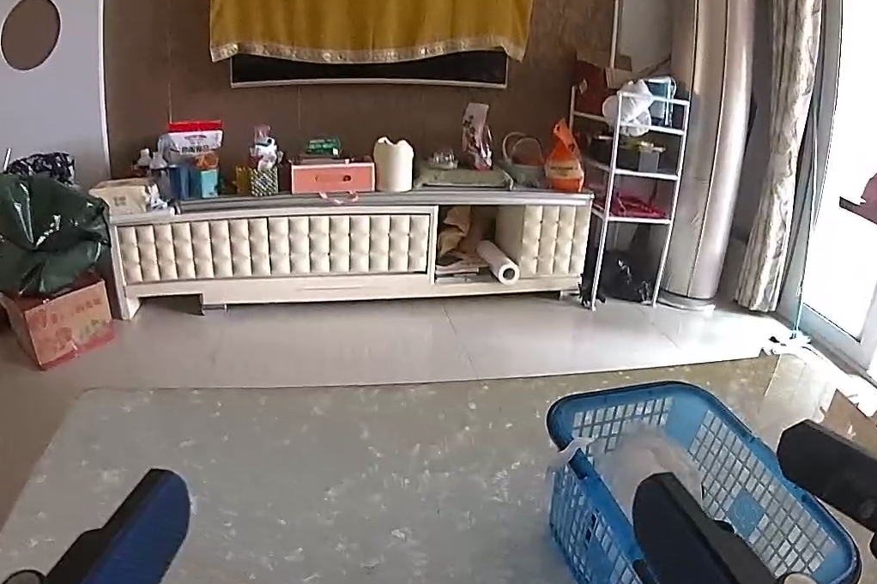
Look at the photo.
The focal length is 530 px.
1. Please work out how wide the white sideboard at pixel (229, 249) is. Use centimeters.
Roughly 33.3 cm
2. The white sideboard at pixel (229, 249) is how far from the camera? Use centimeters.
Roughly 160.8 cm
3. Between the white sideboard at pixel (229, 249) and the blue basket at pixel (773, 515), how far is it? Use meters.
Roughly 1.591 m
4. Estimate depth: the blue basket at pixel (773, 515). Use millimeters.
Roughly 310 mm
